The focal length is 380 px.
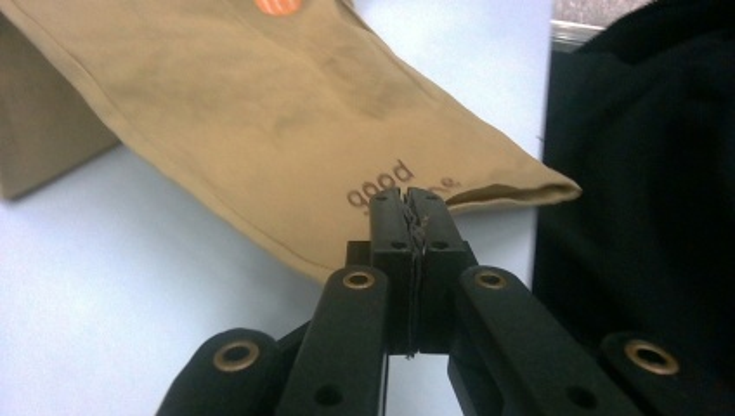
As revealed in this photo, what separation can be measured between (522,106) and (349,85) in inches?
4.09

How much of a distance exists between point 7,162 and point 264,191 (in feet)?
0.48

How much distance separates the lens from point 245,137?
17.5 centimetres

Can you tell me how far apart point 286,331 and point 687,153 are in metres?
0.23

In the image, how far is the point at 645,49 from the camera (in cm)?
29.6

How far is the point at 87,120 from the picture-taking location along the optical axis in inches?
8.08

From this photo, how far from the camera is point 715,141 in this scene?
0.652ft

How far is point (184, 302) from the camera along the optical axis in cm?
17.3

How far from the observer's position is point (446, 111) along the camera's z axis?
7.63 inches

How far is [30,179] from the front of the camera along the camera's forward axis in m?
0.20

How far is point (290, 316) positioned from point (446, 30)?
0.711ft

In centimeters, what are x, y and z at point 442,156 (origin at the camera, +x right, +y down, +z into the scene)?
(3.6, -2.5, 18.2)

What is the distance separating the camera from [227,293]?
0.570 feet

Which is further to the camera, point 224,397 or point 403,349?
point 403,349

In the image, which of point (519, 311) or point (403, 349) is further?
point (403, 349)

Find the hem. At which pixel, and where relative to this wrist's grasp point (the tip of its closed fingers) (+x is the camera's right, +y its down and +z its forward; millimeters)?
[512, 193], offset (57, -14, 60)

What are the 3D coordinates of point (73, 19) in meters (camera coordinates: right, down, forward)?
(-0.140, -0.090, 0.178)

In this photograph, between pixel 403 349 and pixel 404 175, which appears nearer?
pixel 403 349
